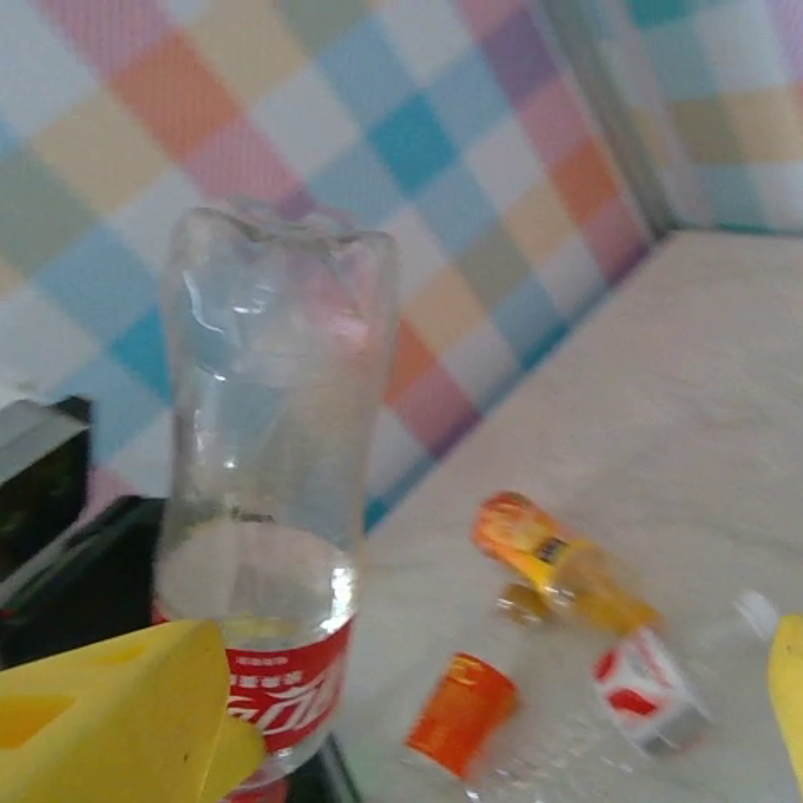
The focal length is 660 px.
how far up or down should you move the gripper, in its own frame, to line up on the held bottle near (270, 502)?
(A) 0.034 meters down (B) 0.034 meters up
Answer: A
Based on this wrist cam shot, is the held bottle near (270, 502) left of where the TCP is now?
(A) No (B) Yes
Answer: B
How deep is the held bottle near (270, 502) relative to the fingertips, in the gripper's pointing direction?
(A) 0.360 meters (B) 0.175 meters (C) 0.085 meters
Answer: C
